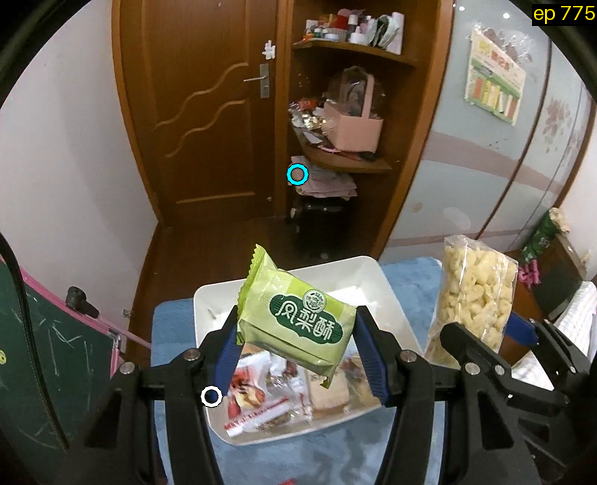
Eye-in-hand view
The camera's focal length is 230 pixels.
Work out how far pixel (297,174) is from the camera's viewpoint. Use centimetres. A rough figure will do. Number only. 107
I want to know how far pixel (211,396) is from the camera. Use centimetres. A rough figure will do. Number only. 6
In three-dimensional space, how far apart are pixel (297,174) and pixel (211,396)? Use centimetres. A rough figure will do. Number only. 110
